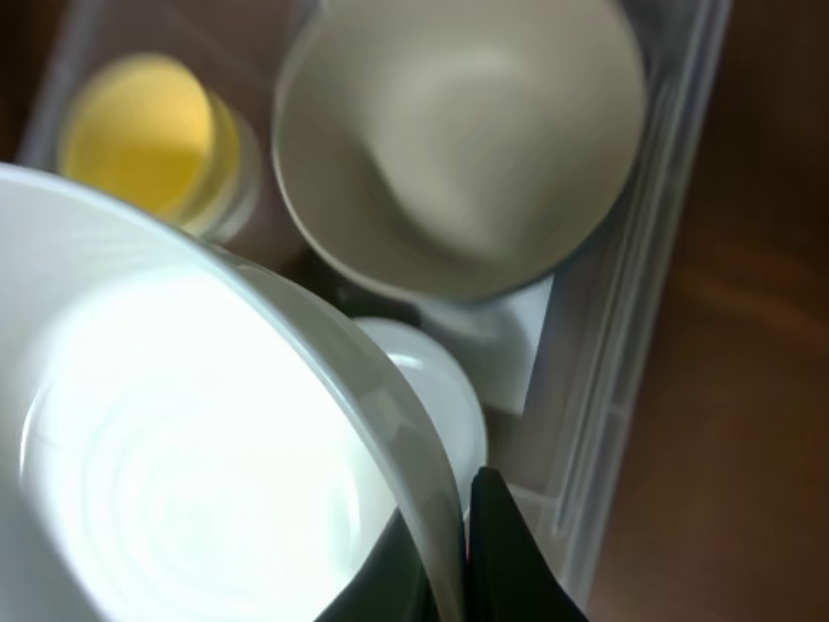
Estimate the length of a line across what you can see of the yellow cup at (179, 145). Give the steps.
Real size ≈ 7.9 cm
Edges: (76, 98), (238, 172)
Apparent size = √((238 - 76)² + (172 - 98)²) = 178 px
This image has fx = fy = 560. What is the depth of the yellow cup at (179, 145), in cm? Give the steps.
Depth = focal length · real size / apparent size = 560 · 7.9 / 178 = 24.9 cm
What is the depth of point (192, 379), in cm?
12.3
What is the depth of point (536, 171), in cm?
30.5
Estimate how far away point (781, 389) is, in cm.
29.6
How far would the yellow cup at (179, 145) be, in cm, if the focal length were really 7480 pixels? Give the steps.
Depth = focal length · real size / apparent size = 7480 · 7.9 / 178 = 332.0 cm
